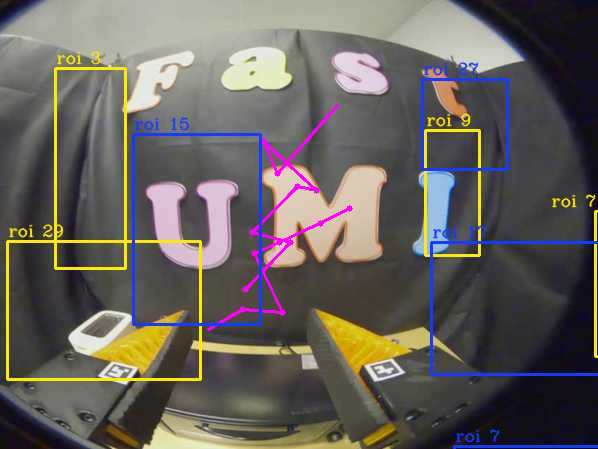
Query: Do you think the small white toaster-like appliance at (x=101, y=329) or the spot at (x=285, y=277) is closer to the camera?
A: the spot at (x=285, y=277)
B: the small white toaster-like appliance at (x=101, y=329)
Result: B
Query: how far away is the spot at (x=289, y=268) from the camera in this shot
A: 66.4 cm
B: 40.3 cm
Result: A
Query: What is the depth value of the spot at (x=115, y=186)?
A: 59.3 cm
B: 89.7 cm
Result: A
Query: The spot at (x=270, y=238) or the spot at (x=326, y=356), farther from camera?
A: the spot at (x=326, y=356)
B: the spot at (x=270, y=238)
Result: B
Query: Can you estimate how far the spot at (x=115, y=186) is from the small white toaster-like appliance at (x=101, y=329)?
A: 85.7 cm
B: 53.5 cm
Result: B
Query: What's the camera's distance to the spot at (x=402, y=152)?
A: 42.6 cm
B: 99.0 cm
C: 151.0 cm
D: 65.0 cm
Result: D
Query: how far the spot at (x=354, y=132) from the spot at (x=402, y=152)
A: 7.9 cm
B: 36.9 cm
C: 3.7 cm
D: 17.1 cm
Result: D
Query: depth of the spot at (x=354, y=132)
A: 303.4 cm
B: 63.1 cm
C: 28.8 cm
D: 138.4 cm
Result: B
